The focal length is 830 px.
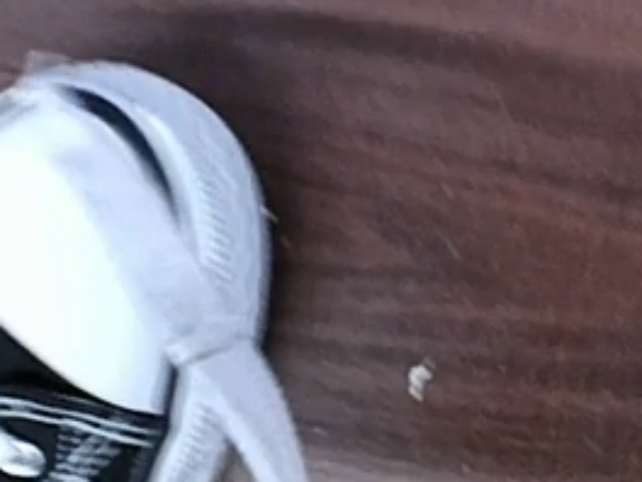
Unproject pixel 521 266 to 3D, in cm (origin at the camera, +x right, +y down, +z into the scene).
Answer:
(4.2, 0.5, 17.0)

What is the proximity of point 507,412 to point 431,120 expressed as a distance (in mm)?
64

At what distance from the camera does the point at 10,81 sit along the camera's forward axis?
0.199 metres

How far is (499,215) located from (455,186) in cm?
1.1

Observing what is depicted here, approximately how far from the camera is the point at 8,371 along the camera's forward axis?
15.3cm

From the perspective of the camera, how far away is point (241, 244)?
0.521ft

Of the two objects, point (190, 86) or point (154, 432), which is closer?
point (154, 432)

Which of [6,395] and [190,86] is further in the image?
[190,86]

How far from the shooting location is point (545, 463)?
166 millimetres

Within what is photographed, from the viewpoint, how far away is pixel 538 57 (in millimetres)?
173

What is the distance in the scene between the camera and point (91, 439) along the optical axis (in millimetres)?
151

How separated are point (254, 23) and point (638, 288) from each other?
104mm

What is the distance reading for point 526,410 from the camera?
168 mm

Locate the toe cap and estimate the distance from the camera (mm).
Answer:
(74, 230), 150 mm

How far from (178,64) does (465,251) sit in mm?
79

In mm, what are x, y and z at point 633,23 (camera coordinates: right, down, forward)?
(69, -48, 169)

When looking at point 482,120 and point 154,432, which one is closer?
point 154,432

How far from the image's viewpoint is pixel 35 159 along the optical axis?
151mm
